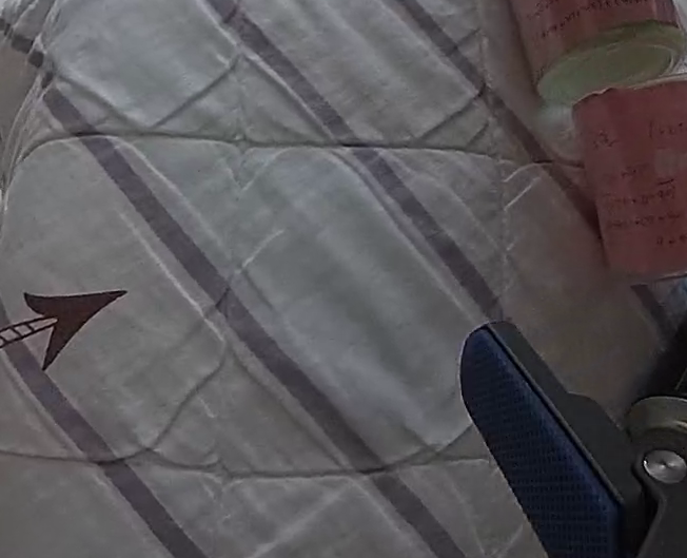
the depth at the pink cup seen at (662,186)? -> 0.207 m
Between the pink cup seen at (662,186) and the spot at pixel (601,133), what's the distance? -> 0.031 m
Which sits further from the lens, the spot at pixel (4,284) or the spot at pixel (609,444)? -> the spot at pixel (4,284)
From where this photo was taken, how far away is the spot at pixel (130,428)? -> 0.186 m
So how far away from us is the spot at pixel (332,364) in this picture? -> 0.207 m
